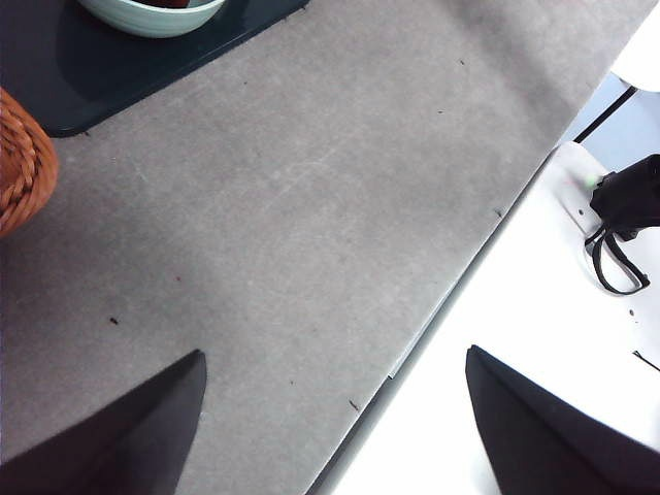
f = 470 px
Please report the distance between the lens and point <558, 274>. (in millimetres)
Approximately 424 millimetres.
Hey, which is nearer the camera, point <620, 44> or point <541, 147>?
Point <541, 147>.
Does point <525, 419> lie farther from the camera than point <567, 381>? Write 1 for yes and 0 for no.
0
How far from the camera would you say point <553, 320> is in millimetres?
Approximately 405 millimetres.
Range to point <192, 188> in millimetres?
Approximately 315 millimetres.
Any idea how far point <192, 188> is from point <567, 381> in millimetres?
Approximately 333 millimetres.
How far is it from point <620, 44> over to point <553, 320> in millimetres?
Approximately 410 millimetres.
